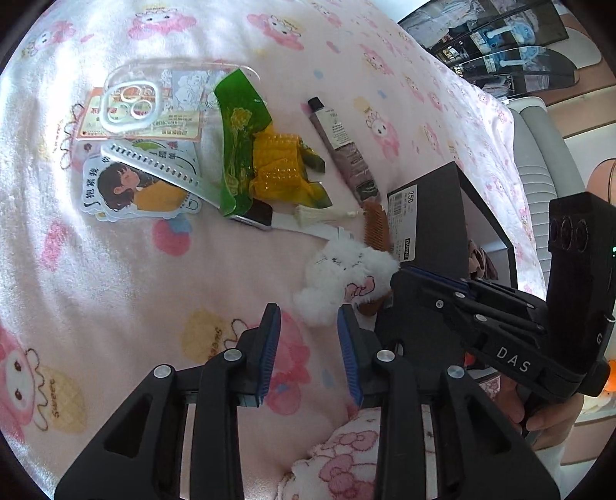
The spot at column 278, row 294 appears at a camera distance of 166 mm.
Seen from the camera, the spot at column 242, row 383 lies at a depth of 68 mm.
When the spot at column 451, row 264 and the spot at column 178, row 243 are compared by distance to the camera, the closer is the spot at column 178, row 243.
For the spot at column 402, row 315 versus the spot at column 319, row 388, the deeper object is the spot at column 402, row 315.
